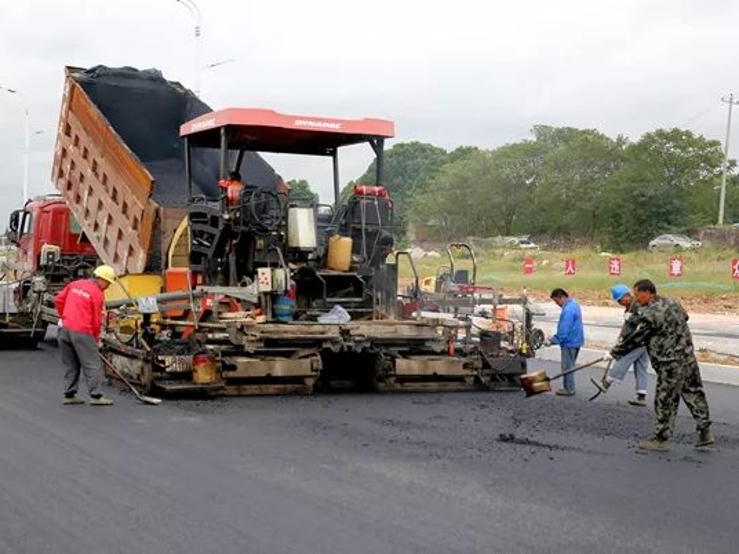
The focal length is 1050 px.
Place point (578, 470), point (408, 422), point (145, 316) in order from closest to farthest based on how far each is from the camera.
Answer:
point (578, 470) < point (408, 422) < point (145, 316)

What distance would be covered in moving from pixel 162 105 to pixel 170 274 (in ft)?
13.1

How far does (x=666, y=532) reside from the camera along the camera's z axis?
551 cm

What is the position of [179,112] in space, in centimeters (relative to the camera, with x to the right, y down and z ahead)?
(-263, -229, 1454)

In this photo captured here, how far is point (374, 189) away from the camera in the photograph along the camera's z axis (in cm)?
1130

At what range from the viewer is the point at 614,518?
227 inches

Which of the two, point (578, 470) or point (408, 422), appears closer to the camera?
point (578, 470)

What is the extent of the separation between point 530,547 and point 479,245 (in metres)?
55.0

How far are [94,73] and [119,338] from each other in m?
4.85

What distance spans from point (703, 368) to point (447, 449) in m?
7.05

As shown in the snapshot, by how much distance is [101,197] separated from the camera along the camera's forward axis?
43.7 ft

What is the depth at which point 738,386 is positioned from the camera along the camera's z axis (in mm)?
13030

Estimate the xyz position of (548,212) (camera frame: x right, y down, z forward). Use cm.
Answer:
(1197, -430, 7054)

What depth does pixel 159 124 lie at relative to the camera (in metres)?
14.3

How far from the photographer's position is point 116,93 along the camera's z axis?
46.5 feet

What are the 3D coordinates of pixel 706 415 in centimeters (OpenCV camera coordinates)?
(258, 106, 806)

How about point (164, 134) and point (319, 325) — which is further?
point (164, 134)

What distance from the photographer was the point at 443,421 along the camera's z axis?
9.16 m

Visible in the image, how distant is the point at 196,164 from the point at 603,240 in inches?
1996

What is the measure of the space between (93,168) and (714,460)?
8899mm

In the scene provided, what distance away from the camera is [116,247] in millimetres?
12828

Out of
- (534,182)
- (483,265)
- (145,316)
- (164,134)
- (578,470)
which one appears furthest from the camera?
(534,182)

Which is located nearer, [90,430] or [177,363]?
[90,430]
